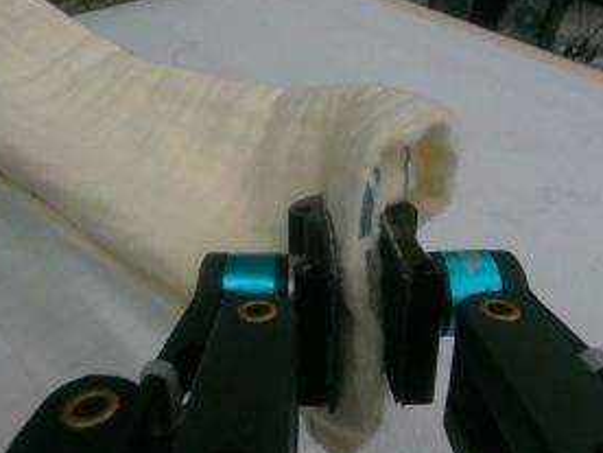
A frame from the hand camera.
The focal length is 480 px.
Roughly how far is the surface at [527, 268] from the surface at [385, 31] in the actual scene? Looks like 0.27 meters.
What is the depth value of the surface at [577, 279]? It's about 0.22 meters away.
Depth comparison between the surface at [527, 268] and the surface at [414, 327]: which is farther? I think the surface at [527, 268].
